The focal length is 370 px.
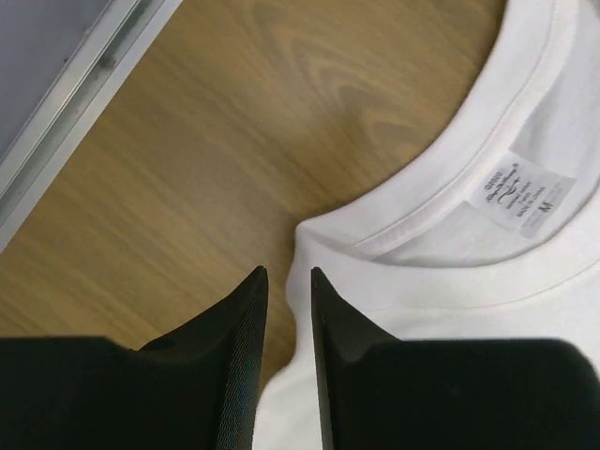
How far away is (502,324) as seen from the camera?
0.179 meters

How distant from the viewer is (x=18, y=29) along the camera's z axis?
172mm

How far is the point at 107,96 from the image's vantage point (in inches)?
7.08

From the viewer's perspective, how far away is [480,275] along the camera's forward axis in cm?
17.3

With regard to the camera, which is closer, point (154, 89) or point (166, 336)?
point (166, 336)

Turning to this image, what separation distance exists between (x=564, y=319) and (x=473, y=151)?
0.311ft

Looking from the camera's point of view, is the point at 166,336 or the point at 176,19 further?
the point at 176,19

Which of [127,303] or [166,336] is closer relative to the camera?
[166,336]

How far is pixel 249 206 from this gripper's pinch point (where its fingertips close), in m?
0.044

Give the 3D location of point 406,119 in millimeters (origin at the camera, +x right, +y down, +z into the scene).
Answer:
(46, -49, 162)

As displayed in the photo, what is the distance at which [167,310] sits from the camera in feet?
0.634

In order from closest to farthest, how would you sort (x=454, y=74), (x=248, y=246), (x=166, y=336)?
1. (x=166, y=336)
2. (x=454, y=74)
3. (x=248, y=246)

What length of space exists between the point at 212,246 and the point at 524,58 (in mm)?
161

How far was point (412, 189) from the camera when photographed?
0.167 metres

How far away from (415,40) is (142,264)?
0.166 m

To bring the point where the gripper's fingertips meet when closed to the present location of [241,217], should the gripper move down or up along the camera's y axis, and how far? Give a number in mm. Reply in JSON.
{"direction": "up", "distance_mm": 25}

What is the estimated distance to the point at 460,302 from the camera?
17.6 centimetres

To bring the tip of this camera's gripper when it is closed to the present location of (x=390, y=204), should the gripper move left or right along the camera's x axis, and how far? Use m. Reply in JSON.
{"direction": "right", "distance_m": 0.047}

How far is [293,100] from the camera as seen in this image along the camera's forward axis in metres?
0.163

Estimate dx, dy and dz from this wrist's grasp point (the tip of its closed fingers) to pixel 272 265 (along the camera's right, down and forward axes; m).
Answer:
(-0.009, -0.001, 0.034)

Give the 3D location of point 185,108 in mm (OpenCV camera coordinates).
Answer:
(-54, -55, 167)

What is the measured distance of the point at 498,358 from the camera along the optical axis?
33 millimetres

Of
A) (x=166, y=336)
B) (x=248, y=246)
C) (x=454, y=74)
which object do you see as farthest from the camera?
(x=248, y=246)

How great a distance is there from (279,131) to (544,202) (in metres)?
0.123

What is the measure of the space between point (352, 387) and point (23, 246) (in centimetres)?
21.0

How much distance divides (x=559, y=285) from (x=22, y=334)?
11.09 inches

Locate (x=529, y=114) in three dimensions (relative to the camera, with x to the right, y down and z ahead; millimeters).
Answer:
(97, -49, 155)
